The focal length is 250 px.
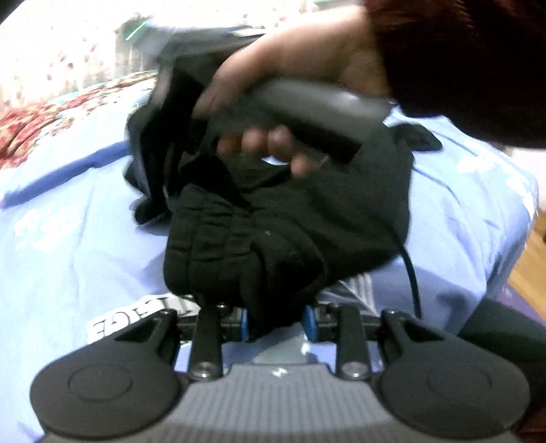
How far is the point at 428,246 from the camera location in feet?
0.76

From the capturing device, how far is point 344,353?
0.07 metres

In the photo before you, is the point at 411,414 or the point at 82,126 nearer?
the point at 411,414

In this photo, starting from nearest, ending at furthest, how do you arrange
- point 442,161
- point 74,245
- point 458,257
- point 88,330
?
point 88,330
point 458,257
point 74,245
point 442,161

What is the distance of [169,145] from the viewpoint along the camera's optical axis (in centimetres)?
14.3

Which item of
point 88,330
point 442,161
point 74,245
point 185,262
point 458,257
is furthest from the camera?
point 442,161

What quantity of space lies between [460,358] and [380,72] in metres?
0.12

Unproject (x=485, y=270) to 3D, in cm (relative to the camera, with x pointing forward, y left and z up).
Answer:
(20.1, -22.0, -4.0)

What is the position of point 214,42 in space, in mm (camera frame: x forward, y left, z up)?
(103, 33, 99)

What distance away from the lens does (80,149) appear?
0.46 meters

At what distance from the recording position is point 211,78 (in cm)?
10.5

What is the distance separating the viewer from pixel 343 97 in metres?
0.10

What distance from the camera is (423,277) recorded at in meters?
0.20

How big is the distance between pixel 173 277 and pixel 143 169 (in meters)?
0.07

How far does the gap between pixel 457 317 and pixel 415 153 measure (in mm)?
328

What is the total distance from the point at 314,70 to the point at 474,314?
225mm

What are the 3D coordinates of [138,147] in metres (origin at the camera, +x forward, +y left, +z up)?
(0.121, 0.078, 0.048)

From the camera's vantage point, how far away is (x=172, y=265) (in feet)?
0.43

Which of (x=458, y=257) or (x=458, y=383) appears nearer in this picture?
(x=458, y=383)

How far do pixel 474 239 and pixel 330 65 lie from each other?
0.26m

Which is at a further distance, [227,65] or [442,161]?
[442,161]

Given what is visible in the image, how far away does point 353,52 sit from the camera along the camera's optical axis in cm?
8.9

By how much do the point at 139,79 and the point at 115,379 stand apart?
1.19 m
